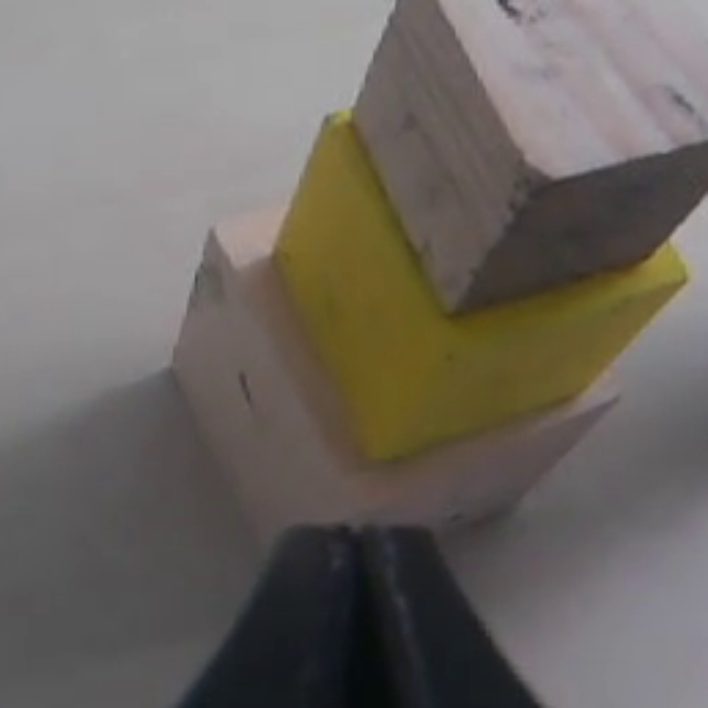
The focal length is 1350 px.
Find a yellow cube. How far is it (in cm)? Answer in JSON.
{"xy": [423, 371], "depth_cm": 27.0}
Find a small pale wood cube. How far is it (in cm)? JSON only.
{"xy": [552, 111], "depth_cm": 23.1}
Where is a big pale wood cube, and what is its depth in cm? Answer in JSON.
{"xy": [259, 391], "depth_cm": 33.7}
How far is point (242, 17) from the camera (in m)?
0.480
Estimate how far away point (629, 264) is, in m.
0.277
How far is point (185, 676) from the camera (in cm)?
35.4
